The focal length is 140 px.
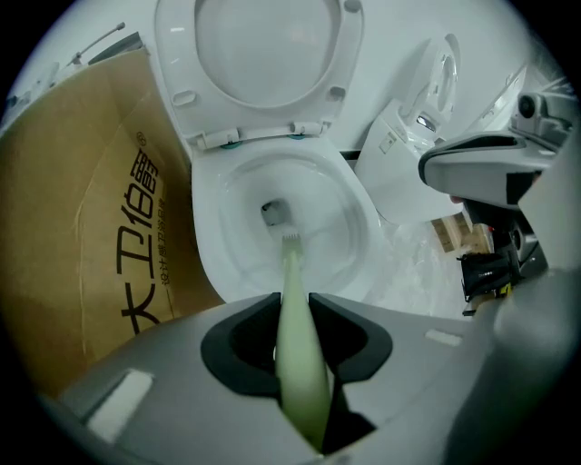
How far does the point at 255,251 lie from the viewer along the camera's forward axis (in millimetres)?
321

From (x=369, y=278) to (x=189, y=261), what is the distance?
402mm

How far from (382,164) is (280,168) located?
57.5cm

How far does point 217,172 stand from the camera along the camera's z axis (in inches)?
9.71

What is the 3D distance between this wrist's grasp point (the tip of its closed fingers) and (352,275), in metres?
0.155

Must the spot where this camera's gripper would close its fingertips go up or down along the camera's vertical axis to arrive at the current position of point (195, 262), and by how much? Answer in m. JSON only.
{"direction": "down", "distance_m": 0.033}

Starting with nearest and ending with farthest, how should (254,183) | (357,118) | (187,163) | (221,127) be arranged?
(221,127), (254,183), (187,163), (357,118)

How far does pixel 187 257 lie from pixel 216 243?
16.7 centimetres

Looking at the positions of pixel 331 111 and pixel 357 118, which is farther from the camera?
pixel 357 118

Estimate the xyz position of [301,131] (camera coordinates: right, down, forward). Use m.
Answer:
(0.022, -0.235, 0.285)

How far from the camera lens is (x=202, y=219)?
0.209m

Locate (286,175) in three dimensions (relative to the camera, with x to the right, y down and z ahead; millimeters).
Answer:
(-18, -155, 374)

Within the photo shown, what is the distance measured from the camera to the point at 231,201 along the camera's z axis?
30.0 cm

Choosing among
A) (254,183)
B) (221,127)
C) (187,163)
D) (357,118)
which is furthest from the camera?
(357,118)

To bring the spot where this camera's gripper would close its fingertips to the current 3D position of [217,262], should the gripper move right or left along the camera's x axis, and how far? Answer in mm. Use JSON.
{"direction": "left", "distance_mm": 124}

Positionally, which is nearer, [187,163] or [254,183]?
[254,183]

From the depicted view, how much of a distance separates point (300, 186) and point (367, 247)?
0.828ft

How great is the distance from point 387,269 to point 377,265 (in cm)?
56.7

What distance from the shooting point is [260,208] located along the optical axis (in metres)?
0.417

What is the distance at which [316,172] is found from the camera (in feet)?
1.154

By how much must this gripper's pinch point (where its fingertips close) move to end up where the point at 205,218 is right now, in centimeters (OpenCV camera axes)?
(-15.7, -7.3, 10.2)

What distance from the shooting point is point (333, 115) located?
268mm

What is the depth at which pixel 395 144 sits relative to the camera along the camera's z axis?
0.476 meters

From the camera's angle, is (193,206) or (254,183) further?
(254,183)

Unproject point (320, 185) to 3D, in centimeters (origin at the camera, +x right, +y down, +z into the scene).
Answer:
(7.7, -12.2, 36.2)

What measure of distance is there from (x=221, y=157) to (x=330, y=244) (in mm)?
321

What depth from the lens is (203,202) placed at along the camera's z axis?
8.65 inches
